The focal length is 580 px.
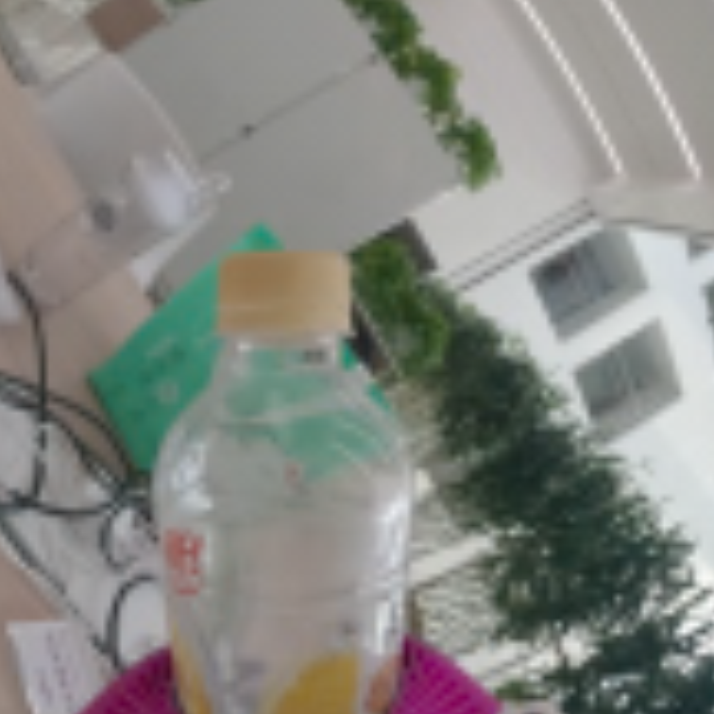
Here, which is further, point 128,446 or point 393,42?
point 393,42

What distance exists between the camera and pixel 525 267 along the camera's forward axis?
23.581ft

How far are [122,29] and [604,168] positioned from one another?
6.538 metres

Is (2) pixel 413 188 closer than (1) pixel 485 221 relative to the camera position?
Yes

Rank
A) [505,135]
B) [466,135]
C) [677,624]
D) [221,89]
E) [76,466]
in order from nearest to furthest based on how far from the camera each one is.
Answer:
[76,466]
[677,624]
[221,89]
[466,135]
[505,135]

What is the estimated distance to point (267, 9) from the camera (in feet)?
8.330

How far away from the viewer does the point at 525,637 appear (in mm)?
2573

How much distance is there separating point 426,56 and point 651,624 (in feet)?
9.932

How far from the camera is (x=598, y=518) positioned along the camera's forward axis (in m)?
2.814

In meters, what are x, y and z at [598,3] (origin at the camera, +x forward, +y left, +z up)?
(5.269, -2.906, 4.100)

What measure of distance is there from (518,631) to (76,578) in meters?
2.724

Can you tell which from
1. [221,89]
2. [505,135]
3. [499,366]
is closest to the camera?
[221,89]

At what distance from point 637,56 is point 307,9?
15.577 ft

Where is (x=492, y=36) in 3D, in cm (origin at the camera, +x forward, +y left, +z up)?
(663.6, -189.4, 422.9)

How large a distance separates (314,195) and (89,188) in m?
1.998

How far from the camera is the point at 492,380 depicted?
185.57 inches

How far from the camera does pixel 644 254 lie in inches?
255.90

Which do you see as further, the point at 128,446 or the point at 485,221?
the point at 485,221

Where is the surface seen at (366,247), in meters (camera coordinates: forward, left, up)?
(3.006, -0.060, 0.573)

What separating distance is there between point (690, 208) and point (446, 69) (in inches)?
168.56

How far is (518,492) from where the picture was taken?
342.0 centimetres

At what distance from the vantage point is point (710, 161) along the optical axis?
17.358 feet

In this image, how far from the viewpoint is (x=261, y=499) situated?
9.3 cm
